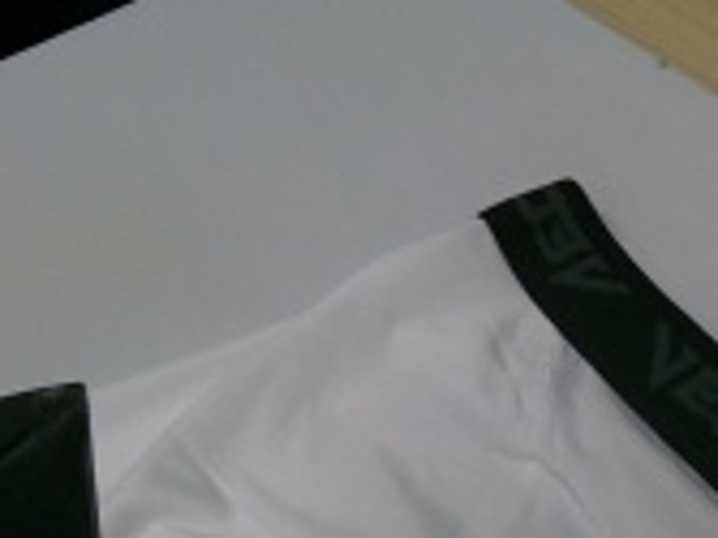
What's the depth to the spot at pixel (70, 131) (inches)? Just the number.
15.9
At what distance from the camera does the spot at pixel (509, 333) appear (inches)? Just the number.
11.2
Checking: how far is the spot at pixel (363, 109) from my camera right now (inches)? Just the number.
14.9
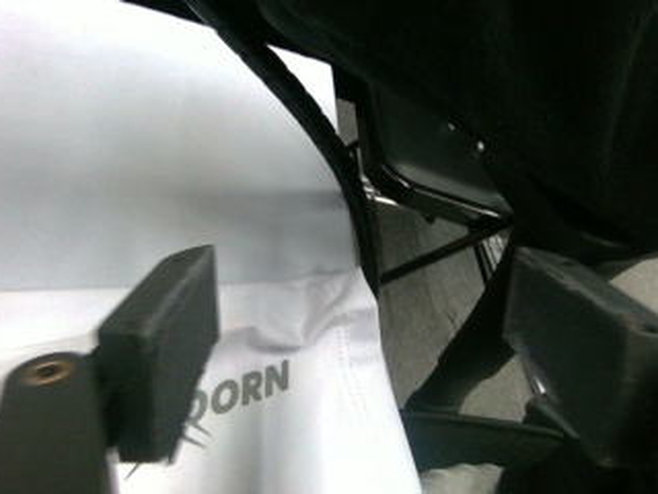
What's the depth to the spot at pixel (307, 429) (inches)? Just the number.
5.5
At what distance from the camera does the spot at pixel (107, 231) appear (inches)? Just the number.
6.1
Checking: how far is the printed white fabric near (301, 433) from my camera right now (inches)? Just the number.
5.4
